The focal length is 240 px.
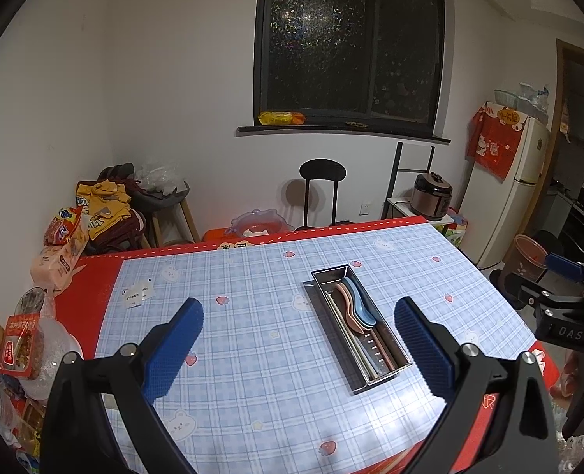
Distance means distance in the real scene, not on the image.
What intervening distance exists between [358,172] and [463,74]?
49.88 inches

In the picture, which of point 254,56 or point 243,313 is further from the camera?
point 254,56

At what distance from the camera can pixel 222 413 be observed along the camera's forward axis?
0.308m

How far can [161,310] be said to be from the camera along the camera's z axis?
47.2 cm

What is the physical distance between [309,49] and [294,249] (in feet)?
3.897

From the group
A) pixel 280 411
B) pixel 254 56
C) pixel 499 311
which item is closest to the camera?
pixel 280 411

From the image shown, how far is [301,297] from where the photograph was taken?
53.2 centimetres

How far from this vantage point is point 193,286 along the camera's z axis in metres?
0.540

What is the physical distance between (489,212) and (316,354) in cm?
190.2

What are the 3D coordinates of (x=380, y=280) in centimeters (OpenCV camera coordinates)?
(22.5, 11.1, 57.4)

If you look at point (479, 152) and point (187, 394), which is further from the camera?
point (479, 152)

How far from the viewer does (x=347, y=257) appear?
648 millimetres

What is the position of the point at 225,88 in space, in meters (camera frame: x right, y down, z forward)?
(-0.348, -0.764, 1.033)

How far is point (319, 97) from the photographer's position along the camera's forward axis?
1.267 metres

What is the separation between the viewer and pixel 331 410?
12.62 inches

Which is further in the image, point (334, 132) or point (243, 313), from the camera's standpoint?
point (334, 132)

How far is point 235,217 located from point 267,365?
45.74 inches

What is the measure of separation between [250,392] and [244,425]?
6.3 cm

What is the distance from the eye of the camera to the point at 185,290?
1.733ft

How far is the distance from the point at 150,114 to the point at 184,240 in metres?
0.795

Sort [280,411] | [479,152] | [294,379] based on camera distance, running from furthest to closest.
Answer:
1. [479,152]
2. [294,379]
3. [280,411]

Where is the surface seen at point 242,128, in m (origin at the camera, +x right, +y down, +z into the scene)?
(-0.263, -0.570, 1.160)

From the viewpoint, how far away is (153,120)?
1005 millimetres
